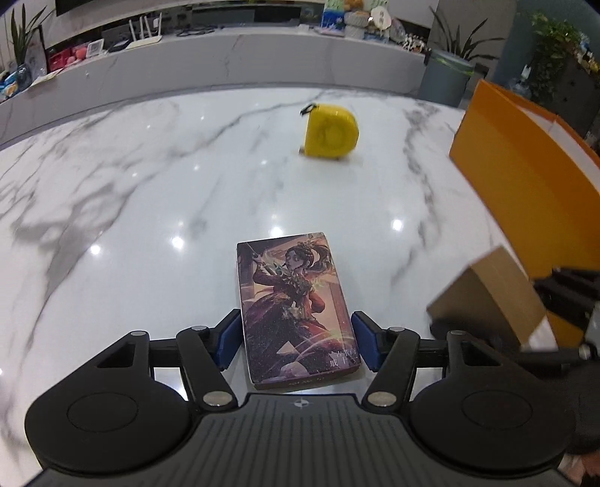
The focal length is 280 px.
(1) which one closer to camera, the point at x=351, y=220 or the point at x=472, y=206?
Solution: the point at x=351, y=220
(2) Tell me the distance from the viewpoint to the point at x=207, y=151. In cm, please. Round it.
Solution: 27 centimeters
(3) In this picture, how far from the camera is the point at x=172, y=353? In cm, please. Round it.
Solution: 9 centimeters
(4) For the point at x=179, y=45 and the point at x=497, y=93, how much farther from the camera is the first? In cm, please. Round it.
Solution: 85 centimeters
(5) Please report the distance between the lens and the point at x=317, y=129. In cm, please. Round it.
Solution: 25 centimeters
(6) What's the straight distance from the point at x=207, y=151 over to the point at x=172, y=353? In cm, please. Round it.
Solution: 23 centimeters
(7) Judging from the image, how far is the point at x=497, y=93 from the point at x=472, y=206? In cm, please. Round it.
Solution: 13 centimeters
